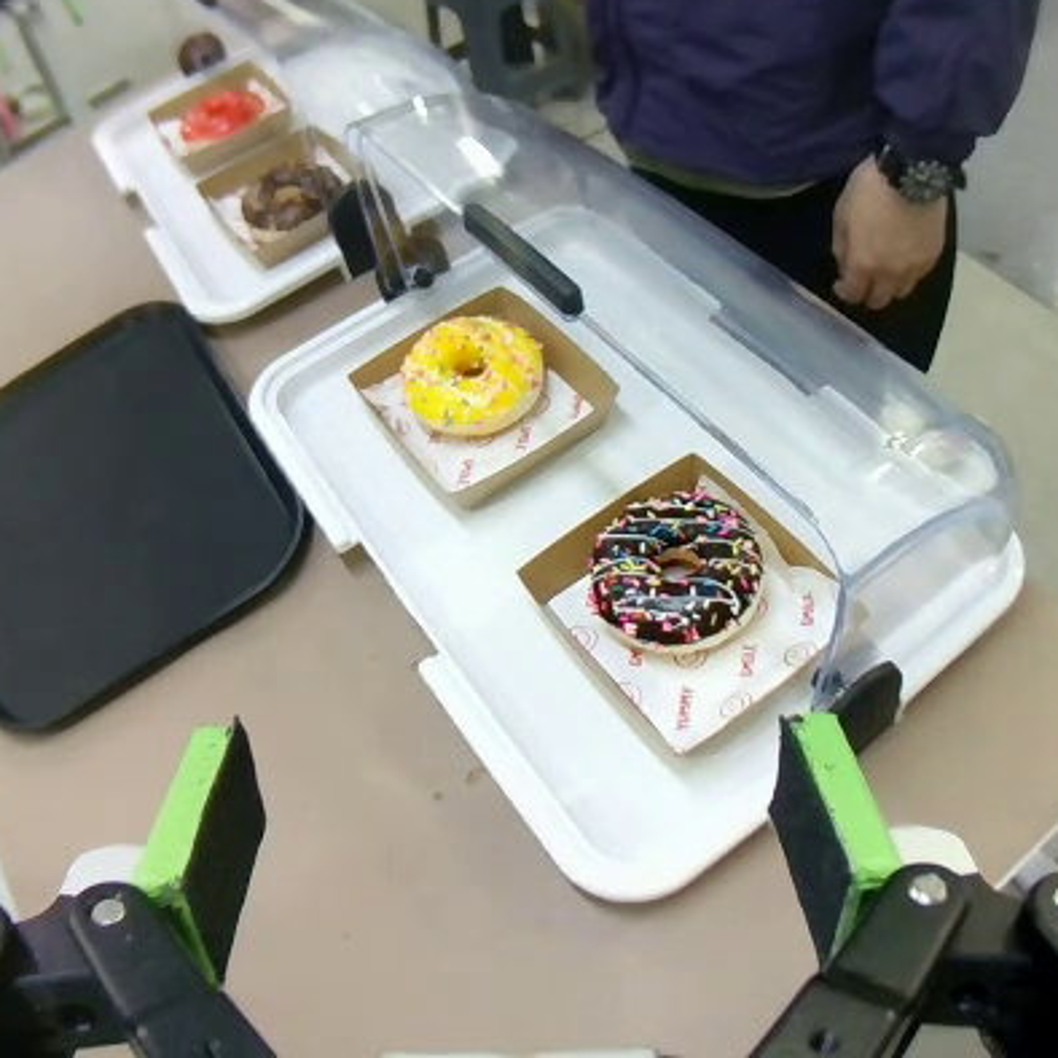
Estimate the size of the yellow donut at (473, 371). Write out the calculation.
Real size: about 9.3 cm
Opposite edges: (401, 377), (543, 377)
Apparent size = 543 - 401 = 142 px
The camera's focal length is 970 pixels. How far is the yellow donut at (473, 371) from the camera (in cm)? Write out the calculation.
Distance from the camera = focal length * real size / apparent size = 970 * 9.3 / 142 = 63.5 cm
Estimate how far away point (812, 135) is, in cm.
71.6
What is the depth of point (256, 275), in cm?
78.0
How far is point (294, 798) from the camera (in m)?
0.488
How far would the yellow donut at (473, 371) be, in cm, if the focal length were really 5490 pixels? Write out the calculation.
Distance from the camera = focal length * real size / apparent size = 5490 * 9.3 / 142 = 359.6 cm
